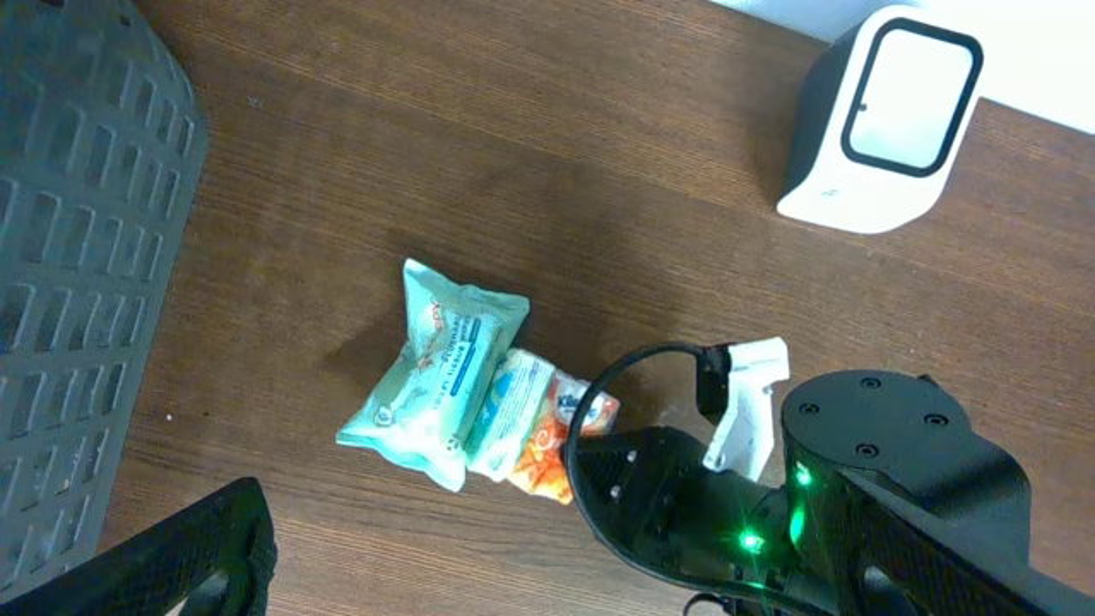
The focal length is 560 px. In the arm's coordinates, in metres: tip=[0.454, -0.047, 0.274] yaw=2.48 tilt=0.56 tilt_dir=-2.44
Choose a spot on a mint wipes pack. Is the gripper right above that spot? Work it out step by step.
Mint wipes pack: at (413, 421)
Going straight down, the gripper lands at: (495, 402)
Offset right in the picture ≈ -0.047 m
Offset up in the picture ≈ -0.011 m
Picture right, in the arm's axes = (cos(yaw), sin(yaw)) = (cos(2.48), sin(2.48)) = (-0.789, 0.614)
Picture up, in the arm's axes = (-sin(yaw), cos(yaw)) = (-0.614, -0.789)
Move = offset right × picture right + offset up × picture up = -0.047 × (-0.789, 0.614) + (-0.011) × (-0.614, -0.789) = (0.044, -0.020) m
Target = tip + move = (0.454, -0.047) + (0.044, -0.020) = (0.498, -0.067) m
Distance to move = √(0.044² + (-0.020)²) = 0.048 m
Lined up (within 0.02 m)? 0.048 ≥ 0.02, so no
